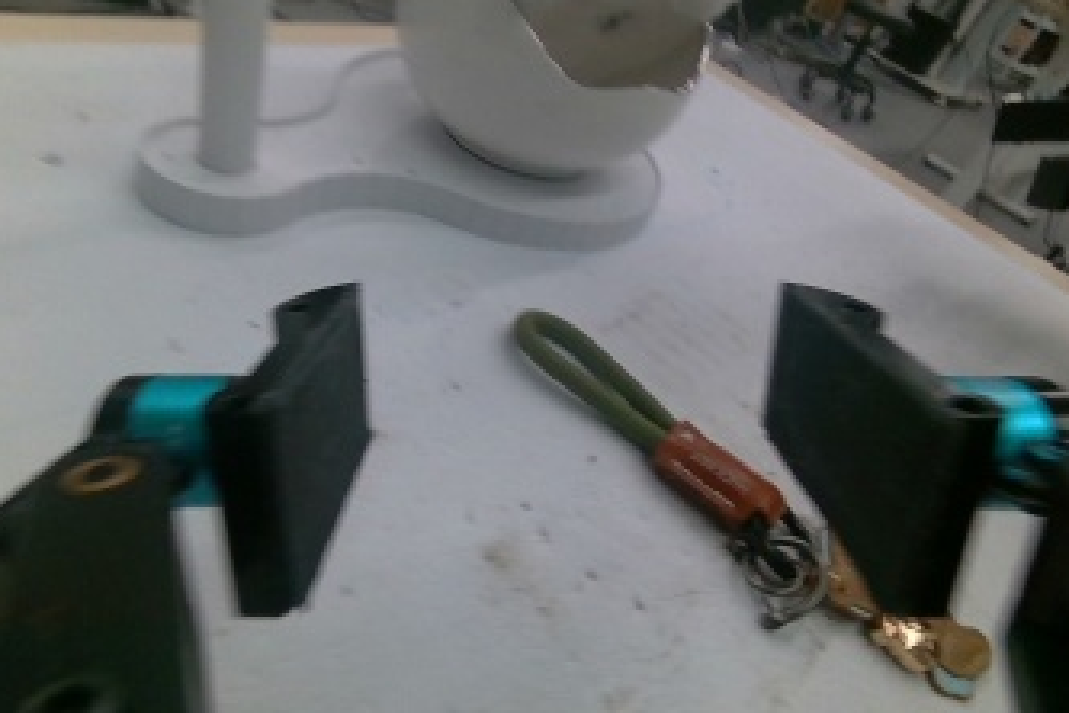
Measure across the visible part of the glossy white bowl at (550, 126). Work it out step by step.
True span ≈ 11.7 cm
Edge pixels: (400, 27), (671, 117)
Span in the image = √((671 - 400)² + (117 - 27)²) = 286 px
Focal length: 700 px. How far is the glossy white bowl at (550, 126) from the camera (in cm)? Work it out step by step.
Distance from the camera = focal length × true span / span in the image = 700 × 11.7 / 286 = 28.6 cm
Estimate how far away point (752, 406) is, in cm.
26.0
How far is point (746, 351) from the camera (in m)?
0.29
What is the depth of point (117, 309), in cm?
20.1
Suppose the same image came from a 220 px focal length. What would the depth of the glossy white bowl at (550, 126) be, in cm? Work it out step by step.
Distance from the camera = focal length × true span / span in the image = 220 × 11.7 / 286 = 9.0 cm
